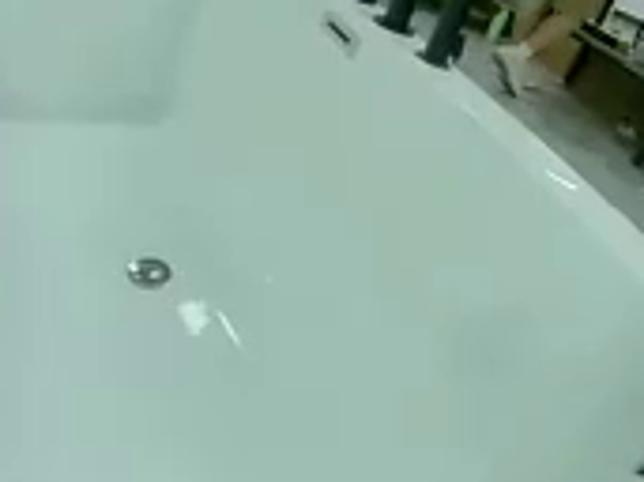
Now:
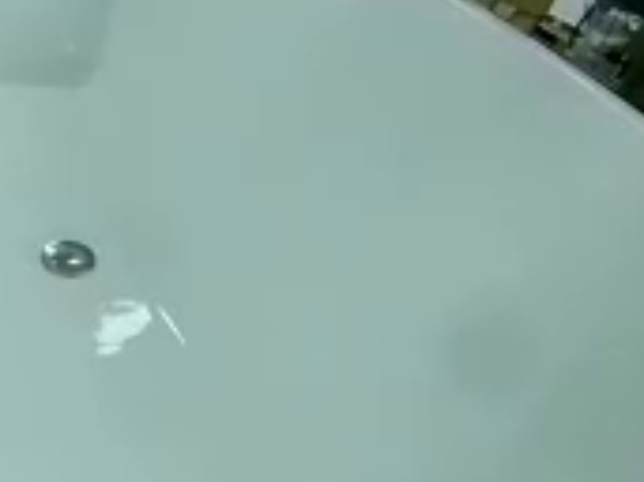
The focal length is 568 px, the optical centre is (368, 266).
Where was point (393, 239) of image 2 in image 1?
[388, 265]
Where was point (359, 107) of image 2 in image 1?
[366, 160]
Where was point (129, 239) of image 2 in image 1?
[203, 252]
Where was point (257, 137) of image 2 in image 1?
[295, 178]
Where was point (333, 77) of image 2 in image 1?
[348, 134]
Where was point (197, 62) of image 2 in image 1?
[251, 110]
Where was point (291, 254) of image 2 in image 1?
[319, 273]
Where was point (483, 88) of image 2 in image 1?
[448, 152]
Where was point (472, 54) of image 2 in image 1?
[442, 124]
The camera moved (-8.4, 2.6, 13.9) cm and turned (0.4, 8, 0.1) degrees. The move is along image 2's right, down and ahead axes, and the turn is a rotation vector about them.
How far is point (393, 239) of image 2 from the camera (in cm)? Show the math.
In image 1: (388, 265)
Lens distortion: small
Corrected for the turn = (388, 265) rotated by (-0.4, -8, -0.1) degrees = (308, 269)
Disparity in x = 308 - 393 = -85 px
Pixels from centre = 308 - 368 = -60 px
Depth = (focal length * move right - pixels from centre * move ahead) / disparity = (568 * (-8.4) - (-60) * 13.9) / (-85) = (-4771.2 - (-834)) / (-85) = -3937.2 / (-85) = 46.3 cm
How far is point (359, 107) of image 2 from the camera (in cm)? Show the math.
In image 1: (366, 160)
Lens distortion: small
Corrected for the turn = (366, 160) rotated by (-0.4, -8, -0.1) degrees = (286, 163)
Disparity in x = 286 - 359 = -73 px
Pixels from centre = 286 - 368 = -82 px
Depth = (focal length * move right - pixels from centre * move ahead) / disparity = (568 * (-8.4) - (-82) * 13.9) / (-73) = (-4771.2 - (-1139.8)) / (-73) = -3631.4 / (-73) = 49.7 cm
